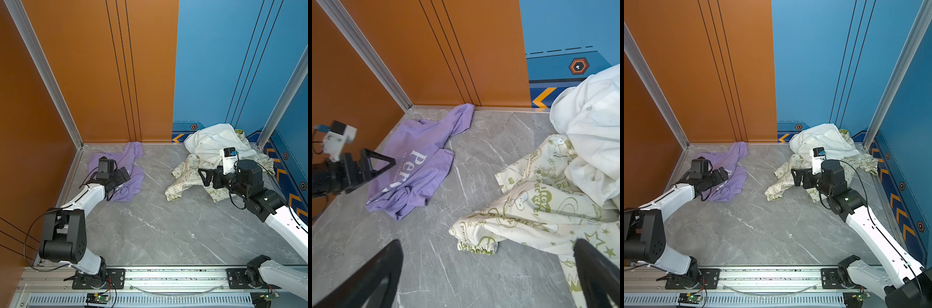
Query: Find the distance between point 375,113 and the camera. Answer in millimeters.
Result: Approx. 802 mm
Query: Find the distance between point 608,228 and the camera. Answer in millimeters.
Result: Approx. 196 mm
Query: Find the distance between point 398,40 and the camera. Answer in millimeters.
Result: Approx. 629 mm
